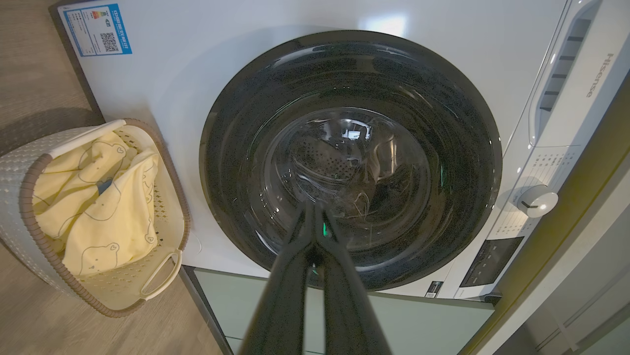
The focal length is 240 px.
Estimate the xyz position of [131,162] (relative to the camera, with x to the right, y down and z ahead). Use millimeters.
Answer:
(-295, -16, 382)

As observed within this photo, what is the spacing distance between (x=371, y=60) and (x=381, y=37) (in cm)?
2.7

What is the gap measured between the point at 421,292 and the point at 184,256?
585 mm

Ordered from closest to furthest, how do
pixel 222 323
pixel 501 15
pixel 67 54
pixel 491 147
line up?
pixel 501 15
pixel 491 147
pixel 67 54
pixel 222 323

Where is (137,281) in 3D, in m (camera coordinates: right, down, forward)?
(-0.317, 0.195, 0.420)

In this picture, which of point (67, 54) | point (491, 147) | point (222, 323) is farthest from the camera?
point (222, 323)

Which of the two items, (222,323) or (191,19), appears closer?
(191,19)

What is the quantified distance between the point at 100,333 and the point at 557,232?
887mm

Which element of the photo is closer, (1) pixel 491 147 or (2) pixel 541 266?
(1) pixel 491 147

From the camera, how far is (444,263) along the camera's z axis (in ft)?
1.39

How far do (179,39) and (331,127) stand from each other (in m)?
0.26

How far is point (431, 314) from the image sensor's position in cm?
56.8

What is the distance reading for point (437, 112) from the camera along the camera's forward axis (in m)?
0.32

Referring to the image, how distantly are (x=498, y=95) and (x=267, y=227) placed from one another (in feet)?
1.40

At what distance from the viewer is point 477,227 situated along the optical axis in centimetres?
37.8

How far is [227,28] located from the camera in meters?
0.32

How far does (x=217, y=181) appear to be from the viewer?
0.42m

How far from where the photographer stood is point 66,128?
1.305 ft

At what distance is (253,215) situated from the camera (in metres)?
0.46

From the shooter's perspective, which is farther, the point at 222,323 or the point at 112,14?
the point at 222,323

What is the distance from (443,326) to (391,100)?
0.59 metres

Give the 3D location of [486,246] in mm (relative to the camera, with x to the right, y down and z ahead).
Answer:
(318, 137, 438)

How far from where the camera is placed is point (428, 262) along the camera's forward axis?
1.440 feet
